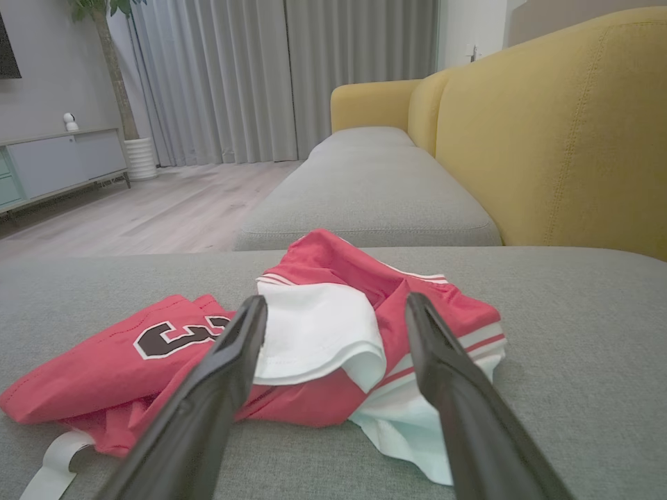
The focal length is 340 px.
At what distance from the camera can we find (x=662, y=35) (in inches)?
18.35

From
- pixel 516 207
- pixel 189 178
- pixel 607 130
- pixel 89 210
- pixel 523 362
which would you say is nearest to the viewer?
pixel 523 362

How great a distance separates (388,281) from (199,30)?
4.221 meters

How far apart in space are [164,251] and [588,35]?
161.0 centimetres

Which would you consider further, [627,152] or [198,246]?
[198,246]

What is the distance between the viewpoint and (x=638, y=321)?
295mm

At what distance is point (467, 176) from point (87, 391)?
102.9cm

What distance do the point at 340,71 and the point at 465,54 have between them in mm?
1599

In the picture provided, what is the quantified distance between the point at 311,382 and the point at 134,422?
10.3 centimetres

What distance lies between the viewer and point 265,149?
3.961 meters

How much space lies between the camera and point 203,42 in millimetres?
3602

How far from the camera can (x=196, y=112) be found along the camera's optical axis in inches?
152.23

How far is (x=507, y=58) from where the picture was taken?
32.96 inches

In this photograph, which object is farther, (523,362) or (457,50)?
(457,50)

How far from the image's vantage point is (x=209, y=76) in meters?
3.712

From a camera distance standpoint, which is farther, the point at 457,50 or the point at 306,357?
the point at 457,50

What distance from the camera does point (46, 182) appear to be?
2192mm

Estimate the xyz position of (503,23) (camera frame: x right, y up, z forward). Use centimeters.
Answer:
(78.4, 104.4, 163.8)

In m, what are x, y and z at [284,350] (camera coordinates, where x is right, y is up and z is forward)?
(-0.033, -0.068, 0.226)

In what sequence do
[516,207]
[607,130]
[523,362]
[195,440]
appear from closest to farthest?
[195,440] → [523,362] → [607,130] → [516,207]

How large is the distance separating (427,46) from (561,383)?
12.754 ft

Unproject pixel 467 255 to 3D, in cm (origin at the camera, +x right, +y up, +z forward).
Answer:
(17.1, -0.8, 43.9)

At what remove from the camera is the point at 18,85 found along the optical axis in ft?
7.872
